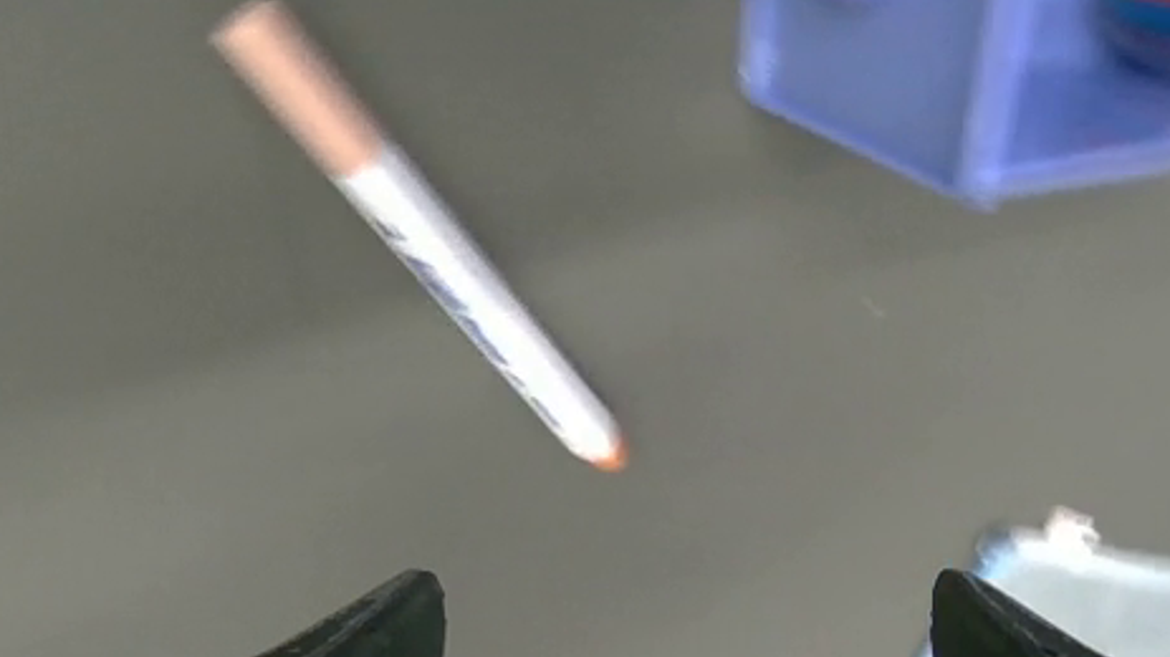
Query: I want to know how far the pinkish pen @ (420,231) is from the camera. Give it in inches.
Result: 8 in
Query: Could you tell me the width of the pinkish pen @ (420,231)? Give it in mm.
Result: 14 mm
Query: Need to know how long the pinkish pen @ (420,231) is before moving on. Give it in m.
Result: 0.12 m
